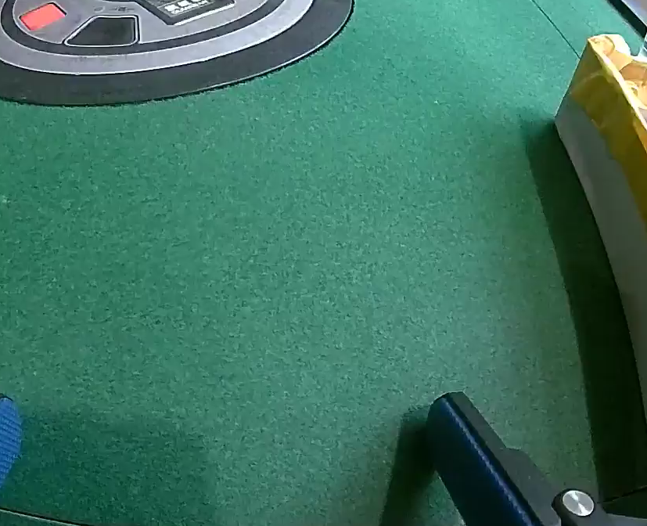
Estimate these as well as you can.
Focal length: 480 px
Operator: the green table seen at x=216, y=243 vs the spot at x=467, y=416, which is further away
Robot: The green table seen at x=216, y=243.
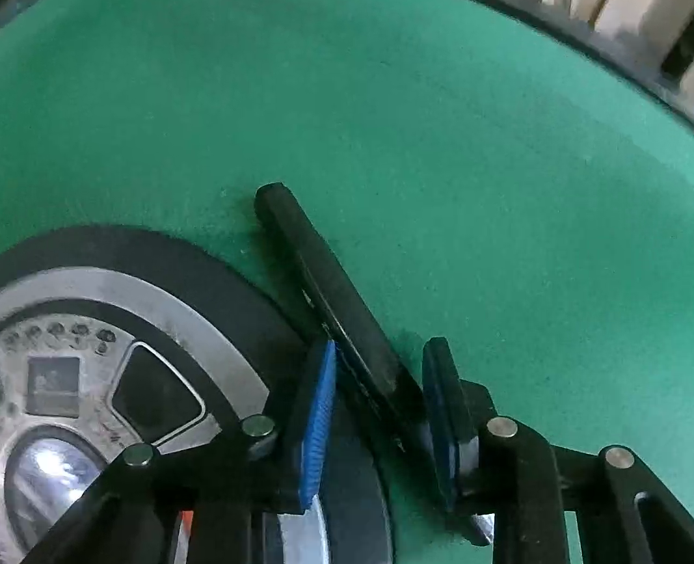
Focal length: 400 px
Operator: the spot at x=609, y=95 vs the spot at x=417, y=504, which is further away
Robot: The spot at x=609, y=95.
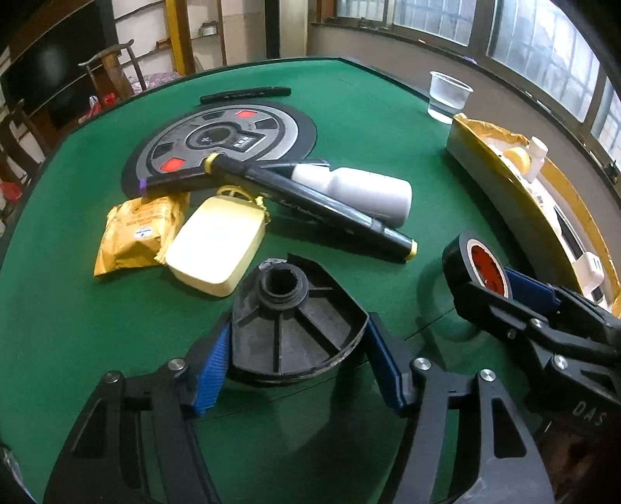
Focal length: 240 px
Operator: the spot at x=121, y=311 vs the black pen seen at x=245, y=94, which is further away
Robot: The black pen seen at x=245, y=94.
